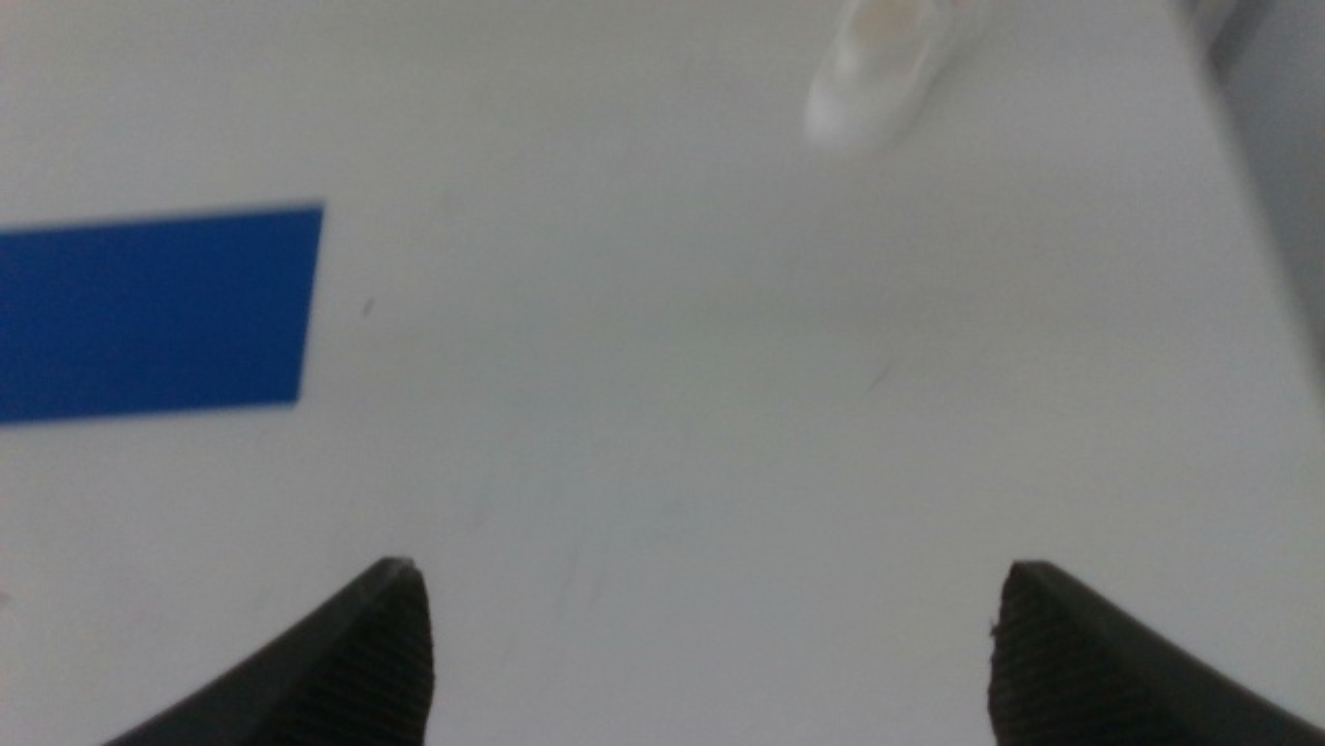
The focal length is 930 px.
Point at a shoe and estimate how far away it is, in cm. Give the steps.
Position in the image: (889, 65)
Opposite edges: (832, 44), (929, 84)
Apparent size = √((929 − 832)² + (84 − 44)²) = 105 px
Actual size ≈ 4.8 cm
Depth = focal length × actual size ÷ apparent size = 930 × 4.8 ÷ 105 = 42.5 cm
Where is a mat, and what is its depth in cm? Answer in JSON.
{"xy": [156, 311], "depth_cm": 40.7}
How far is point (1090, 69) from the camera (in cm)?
42.7
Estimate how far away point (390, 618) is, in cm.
9.9
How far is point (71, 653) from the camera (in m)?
0.34
